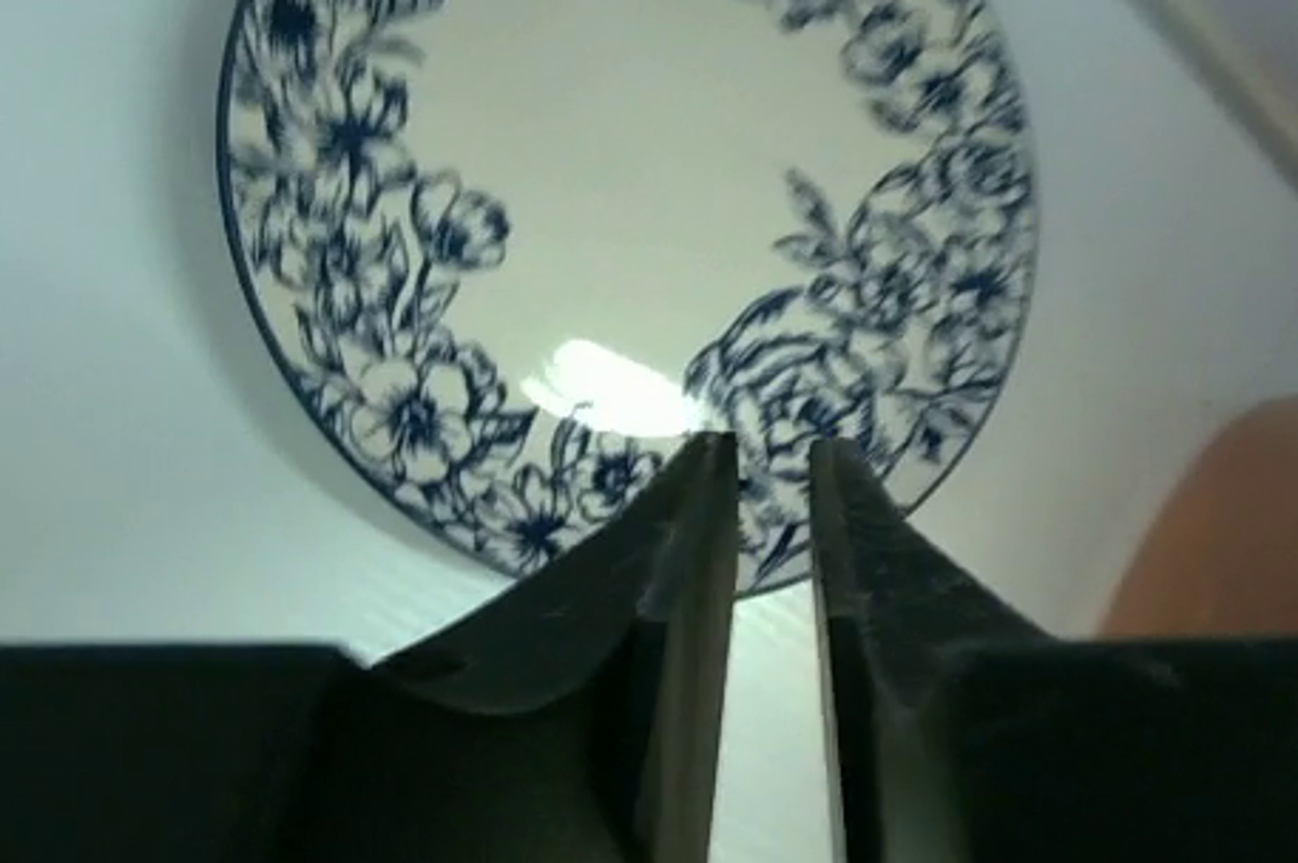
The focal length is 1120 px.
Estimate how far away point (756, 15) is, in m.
0.307
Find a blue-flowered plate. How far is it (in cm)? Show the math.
Location: (623, 146)
Endpoints: (220, 139), (1031, 187)
Size in the image = sqrt((1031 - 220)^2 + (187 - 139)^2) = 812 px
Real size ≈ 21.2 cm
Depth = focal length * real size / size in the image = 1120 * 21.2 / 812 = 29.2 cm
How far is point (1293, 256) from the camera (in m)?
0.414
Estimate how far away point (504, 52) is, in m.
0.273
